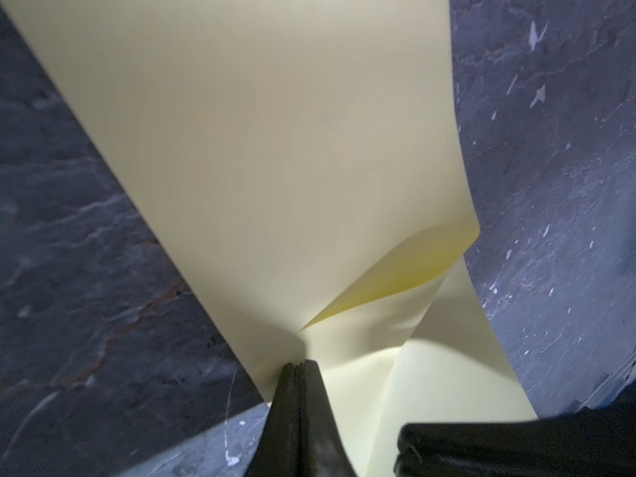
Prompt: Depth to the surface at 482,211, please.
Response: I'd estimate 127 millimeters.

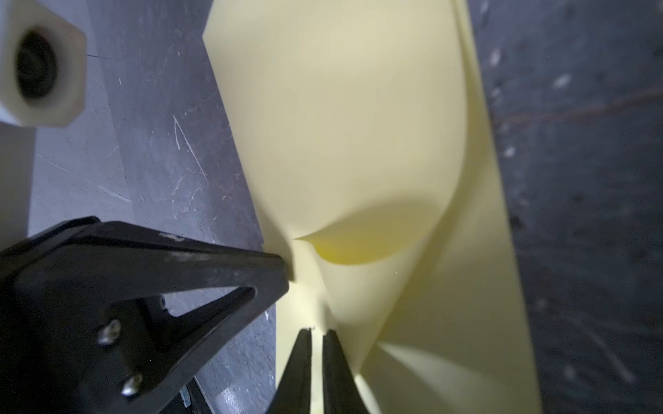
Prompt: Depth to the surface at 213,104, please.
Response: I'd estimate 130 millimeters.

